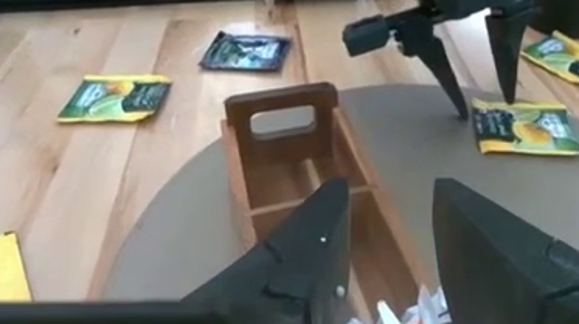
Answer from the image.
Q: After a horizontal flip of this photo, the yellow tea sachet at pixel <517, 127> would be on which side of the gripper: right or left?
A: left
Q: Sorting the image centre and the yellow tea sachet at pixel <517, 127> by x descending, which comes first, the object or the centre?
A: the object
